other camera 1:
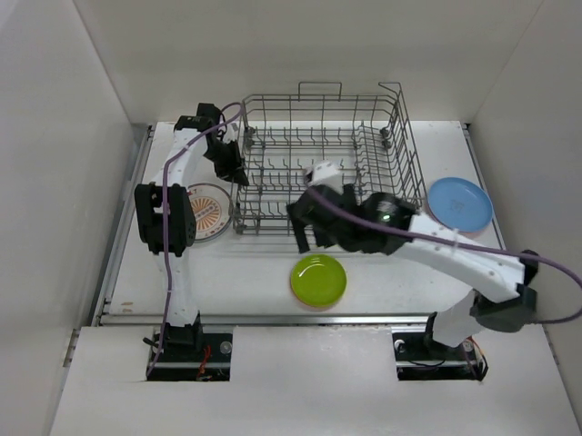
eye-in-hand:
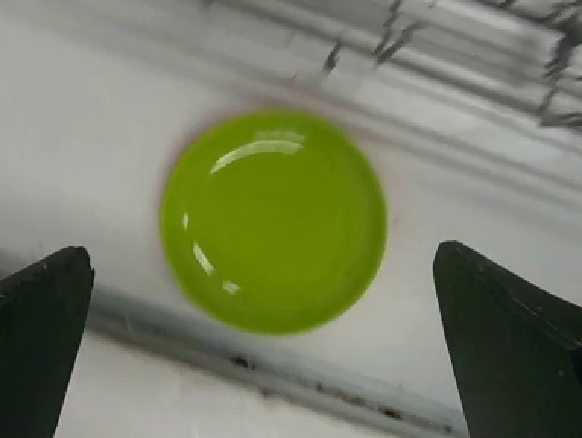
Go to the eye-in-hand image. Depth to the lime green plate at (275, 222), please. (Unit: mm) Approximately 420mm.
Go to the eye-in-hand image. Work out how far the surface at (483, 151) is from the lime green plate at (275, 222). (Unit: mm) Approximately 152mm.
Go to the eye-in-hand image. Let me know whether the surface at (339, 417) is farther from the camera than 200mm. Yes.
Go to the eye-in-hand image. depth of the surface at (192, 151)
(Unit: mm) Approximately 413mm.
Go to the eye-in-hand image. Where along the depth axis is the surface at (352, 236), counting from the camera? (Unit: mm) Approximately 419mm.
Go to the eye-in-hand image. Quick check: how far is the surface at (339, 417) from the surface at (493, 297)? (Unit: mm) Approximately 354mm.
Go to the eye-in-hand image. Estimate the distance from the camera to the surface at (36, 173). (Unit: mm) Approximately 419mm.
